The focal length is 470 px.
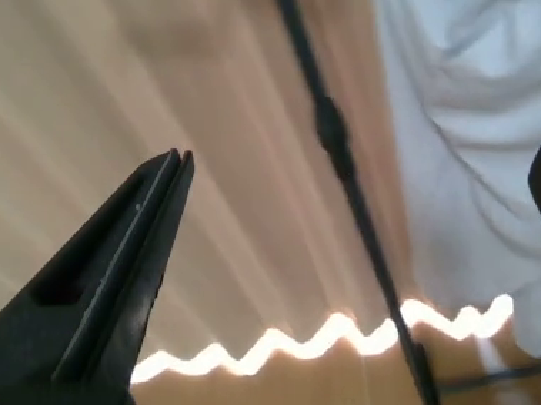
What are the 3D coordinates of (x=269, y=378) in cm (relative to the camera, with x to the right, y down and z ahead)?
(0.0, 47.4, 127.6)

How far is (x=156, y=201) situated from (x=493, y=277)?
717 mm

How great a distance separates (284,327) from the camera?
1.293 m

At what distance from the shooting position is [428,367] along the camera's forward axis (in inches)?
42.42

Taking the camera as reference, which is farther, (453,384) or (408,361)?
(453,384)

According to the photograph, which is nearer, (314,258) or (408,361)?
(408,361)

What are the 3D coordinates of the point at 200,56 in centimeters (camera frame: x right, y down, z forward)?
(-10.5, -22.4, 71.8)

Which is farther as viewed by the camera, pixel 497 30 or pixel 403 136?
pixel 403 136

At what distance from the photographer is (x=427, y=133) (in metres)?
0.614

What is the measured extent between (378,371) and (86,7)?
1009mm

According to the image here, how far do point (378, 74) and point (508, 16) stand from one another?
33.9 centimetres

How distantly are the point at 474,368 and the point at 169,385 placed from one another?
0.840m

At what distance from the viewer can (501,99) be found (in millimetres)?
453

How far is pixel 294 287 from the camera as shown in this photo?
115.7cm

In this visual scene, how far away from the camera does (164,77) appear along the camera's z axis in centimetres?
74.5

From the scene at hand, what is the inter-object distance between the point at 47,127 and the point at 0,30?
0.170m

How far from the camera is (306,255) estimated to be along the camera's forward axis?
1068mm

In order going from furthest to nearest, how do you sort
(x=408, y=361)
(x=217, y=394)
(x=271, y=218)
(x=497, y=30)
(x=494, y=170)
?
(x=217, y=394)
(x=271, y=218)
(x=408, y=361)
(x=494, y=170)
(x=497, y=30)

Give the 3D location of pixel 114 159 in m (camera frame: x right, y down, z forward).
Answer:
(-0.275, -0.079, 0.866)

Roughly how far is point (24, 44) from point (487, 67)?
2.111 ft

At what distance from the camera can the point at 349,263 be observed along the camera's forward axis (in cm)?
102.1

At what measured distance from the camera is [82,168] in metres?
0.884

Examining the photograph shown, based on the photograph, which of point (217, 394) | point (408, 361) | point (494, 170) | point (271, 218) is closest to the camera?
point (494, 170)
